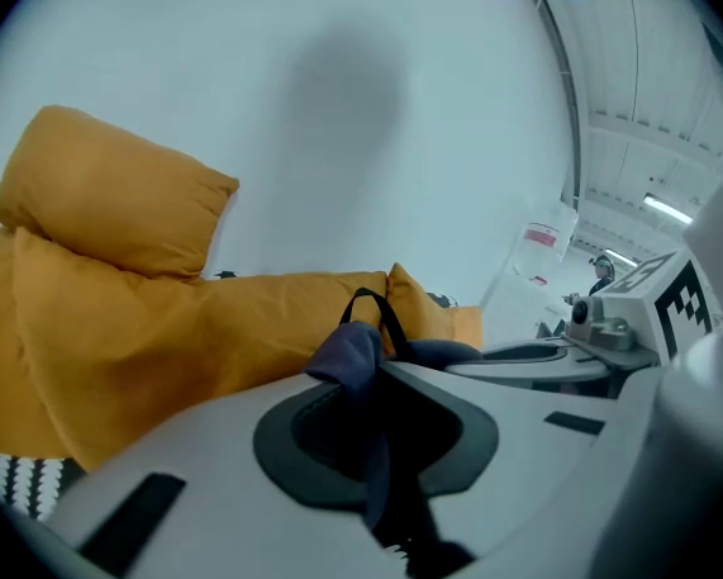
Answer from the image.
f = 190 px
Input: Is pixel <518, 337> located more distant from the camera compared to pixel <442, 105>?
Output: Yes.
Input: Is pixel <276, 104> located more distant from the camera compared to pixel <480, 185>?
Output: No.
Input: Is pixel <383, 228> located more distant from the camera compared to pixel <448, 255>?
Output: No.
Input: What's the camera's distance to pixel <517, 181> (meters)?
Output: Roughly 0.665 m.
